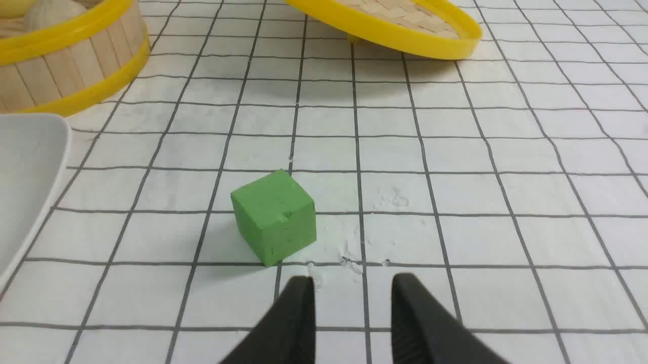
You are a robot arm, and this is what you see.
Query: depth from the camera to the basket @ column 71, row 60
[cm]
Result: 34.5 centimeters.
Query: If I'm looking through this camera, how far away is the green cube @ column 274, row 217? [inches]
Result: Looks like 9.5 inches.
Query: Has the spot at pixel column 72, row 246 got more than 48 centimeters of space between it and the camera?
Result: No
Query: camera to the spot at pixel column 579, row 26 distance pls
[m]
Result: Maybe 0.492 meters.
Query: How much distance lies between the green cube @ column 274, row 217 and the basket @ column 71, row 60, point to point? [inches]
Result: I get 8.9 inches.
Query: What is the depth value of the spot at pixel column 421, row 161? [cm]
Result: That's 33.0 centimeters.
